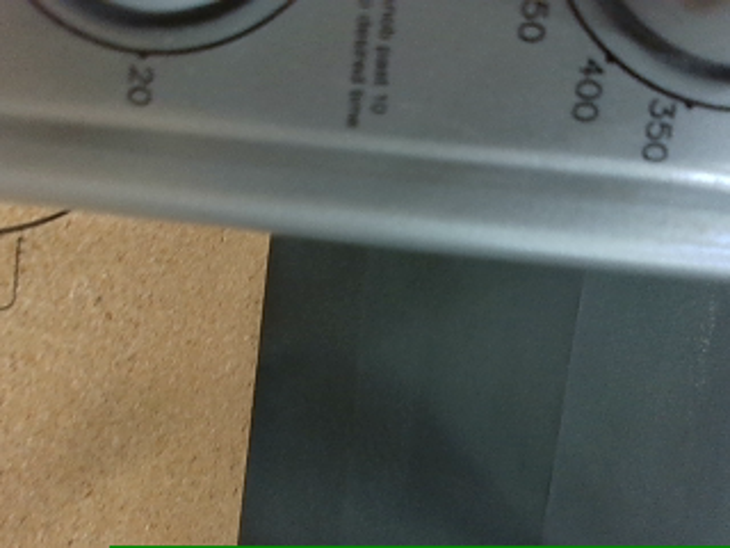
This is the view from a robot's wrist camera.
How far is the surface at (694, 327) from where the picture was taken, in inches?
15.5 in.
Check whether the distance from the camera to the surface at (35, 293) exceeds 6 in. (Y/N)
Y.
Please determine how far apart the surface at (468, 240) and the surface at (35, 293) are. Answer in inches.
8.1 in.
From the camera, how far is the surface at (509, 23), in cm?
7.2 cm.
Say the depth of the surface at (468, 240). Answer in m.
0.075 m.
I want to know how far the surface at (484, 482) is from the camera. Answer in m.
0.434 m.
